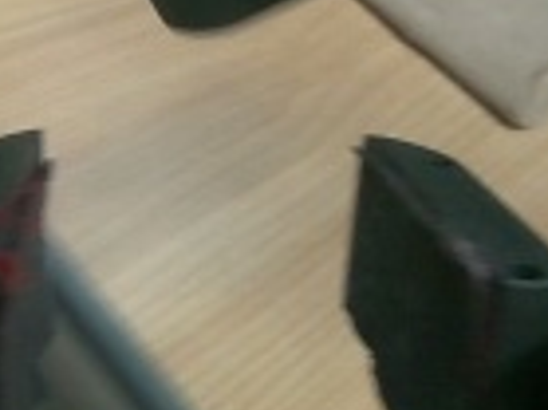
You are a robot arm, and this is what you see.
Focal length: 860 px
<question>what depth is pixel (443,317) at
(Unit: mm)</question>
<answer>Looks like 83 mm.</answer>
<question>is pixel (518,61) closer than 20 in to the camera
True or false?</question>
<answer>True</answer>
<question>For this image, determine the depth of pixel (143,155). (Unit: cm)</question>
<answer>The camera is 29.6 cm from pixel (143,155).</answer>
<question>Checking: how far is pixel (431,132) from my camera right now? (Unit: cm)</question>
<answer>Close to 34.9 cm.</answer>
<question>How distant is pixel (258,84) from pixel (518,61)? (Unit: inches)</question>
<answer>Somewhere around 4.5 in.</answer>
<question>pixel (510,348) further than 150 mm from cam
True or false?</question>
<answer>False</answer>
